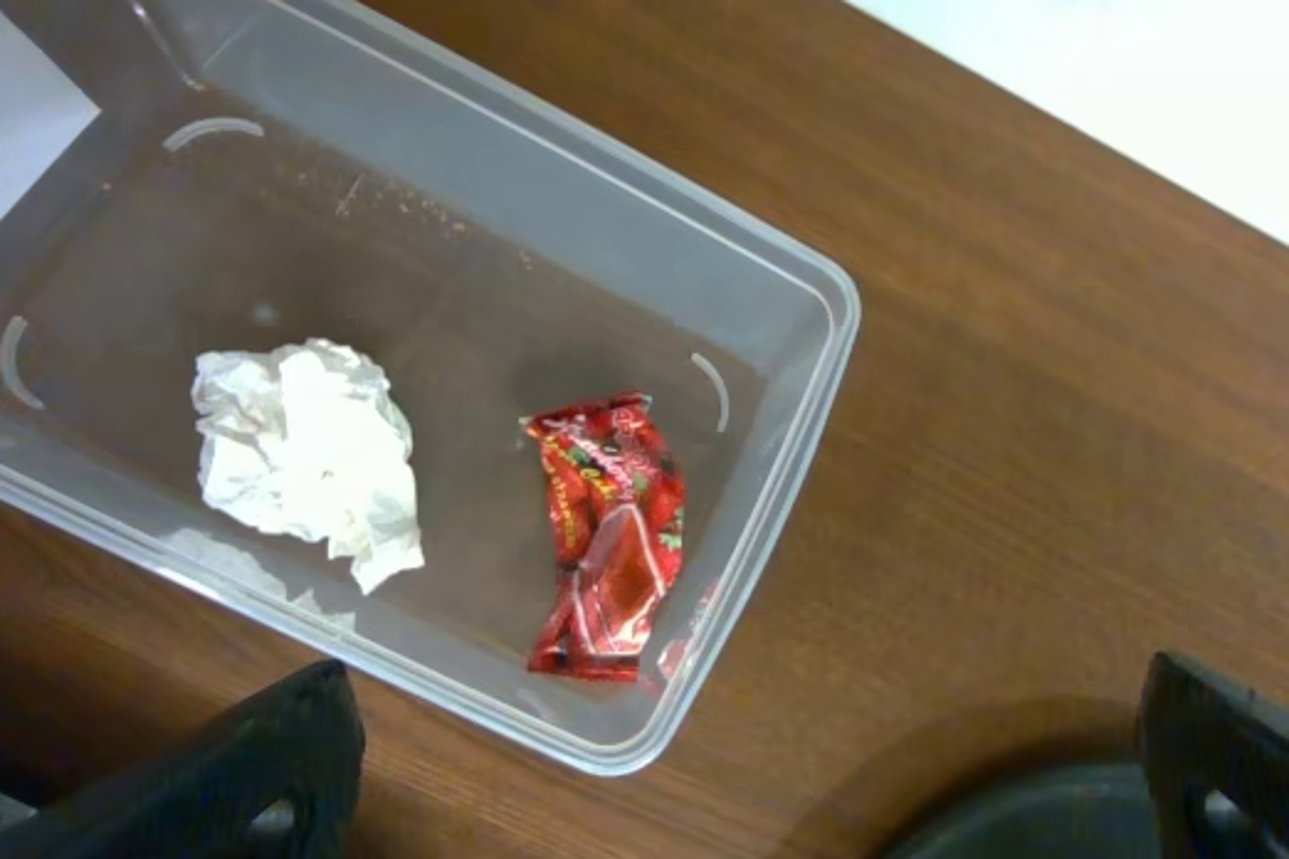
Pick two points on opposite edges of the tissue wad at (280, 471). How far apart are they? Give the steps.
Actual size ≈ 8.1 cm
Opposite edges: (200, 480), (407, 459)
Size in pixels = √((407 − 200)² + (480 − 459)²) = 208 px
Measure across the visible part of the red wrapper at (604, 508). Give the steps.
Actual size ≈ 10.9 cm
Opposite edges: (602, 401), (608, 680)
Size in pixels = √((608 − 602)² + (680 − 401)²) = 279 px
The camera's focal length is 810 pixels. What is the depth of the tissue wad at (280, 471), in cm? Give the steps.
Distance = focal length × actual size ÷ size in pixels = 810 × 8.1 ÷ 208 = 31.5 cm
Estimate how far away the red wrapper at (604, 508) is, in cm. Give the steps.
Distance = focal length × actual size ÷ size in pixels = 810 × 10.9 ÷ 279 = 31.6 cm
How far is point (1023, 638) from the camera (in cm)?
37.3
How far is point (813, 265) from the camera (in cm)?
28.6
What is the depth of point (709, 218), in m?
0.290
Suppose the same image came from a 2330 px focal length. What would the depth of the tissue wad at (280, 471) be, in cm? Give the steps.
Distance = focal length × actual size ÷ size in pixels = 2330 × 8.1 ÷ 208 = 90.7 cm
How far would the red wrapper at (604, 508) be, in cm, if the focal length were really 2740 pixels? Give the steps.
Distance = focal length × actual size ÷ size in pixels = 2740 × 10.9 ÷ 279 = 107.0 cm
